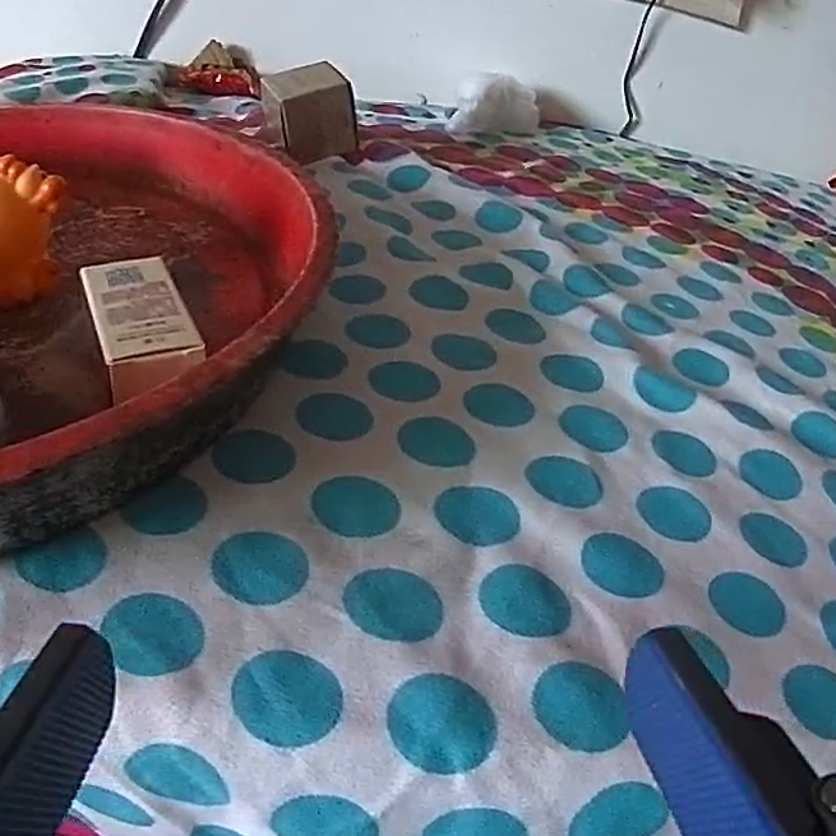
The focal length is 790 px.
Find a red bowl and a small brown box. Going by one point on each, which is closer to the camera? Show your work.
Red bowl: pixel (241, 227), depth: about 35.5 cm
Small brown box: pixel (313, 119), depth: about 42.3 cm
Comparison: 35.5 < 42.3
Closer to the camera: red bowl
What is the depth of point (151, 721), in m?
0.159
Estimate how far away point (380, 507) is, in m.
0.221
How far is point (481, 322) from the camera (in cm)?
31.3
